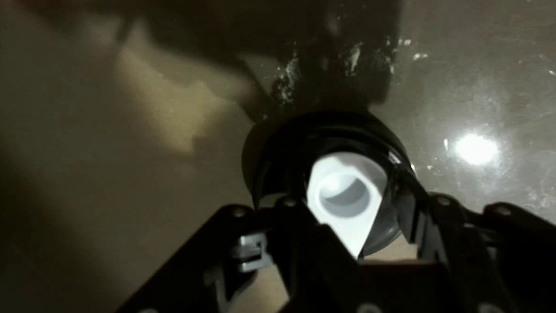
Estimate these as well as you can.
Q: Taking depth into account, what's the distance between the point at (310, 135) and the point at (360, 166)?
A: The 3D distance between the point at (310, 135) and the point at (360, 166) comes to 3.0 centimeters.
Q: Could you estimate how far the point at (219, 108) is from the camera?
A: The z-distance from the camera to the point at (219, 108) is 20.3 centimeters.
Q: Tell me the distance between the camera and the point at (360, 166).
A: The point at (360, 166) appears at a camera distance of 17.4 centimeters.
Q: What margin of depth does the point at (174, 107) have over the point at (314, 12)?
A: The depth gap between the point at (314, 12) and the farther point at (174, 107) is 3.7 centimeters.
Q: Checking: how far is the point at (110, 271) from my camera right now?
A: Measured from the camera, the point at (110, 271) is 28.5 centimeters away.
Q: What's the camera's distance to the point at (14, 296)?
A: The z-distance from the camera to the point at (14, 296) is 30.8 centimeters.
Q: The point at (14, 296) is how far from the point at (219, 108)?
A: distance from the point at (219, 108) to the point at (14, 296) is roughly 26.9 centimeters
